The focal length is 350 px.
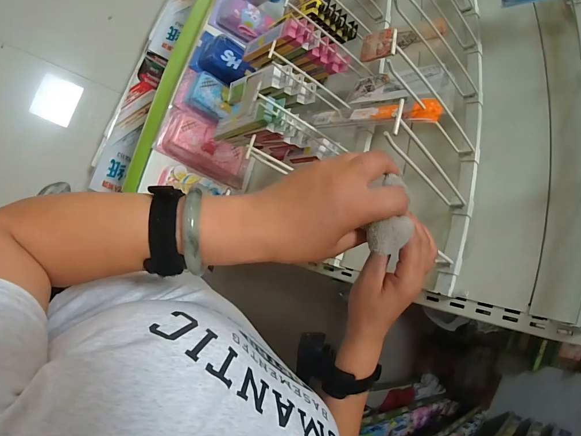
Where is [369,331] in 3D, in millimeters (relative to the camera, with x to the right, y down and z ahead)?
(87, 119, 354)

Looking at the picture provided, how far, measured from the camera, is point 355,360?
1.188 feet

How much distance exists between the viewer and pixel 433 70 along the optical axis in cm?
55.7

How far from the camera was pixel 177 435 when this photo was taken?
0.516ft

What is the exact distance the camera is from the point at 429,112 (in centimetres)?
46.0

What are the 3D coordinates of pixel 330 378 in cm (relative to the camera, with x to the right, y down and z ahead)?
(5.5, 19.1, 39.2)

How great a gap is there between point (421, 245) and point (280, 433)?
0.23m

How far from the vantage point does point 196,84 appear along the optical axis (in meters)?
0.83

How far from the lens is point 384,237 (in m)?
0.28

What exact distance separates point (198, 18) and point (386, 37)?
0.55 m

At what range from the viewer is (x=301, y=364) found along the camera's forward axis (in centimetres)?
41.4

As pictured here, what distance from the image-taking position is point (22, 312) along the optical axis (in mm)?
164

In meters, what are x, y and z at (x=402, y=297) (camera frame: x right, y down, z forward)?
(0.117, 0.081, 0.341)

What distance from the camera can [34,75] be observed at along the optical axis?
924 mm
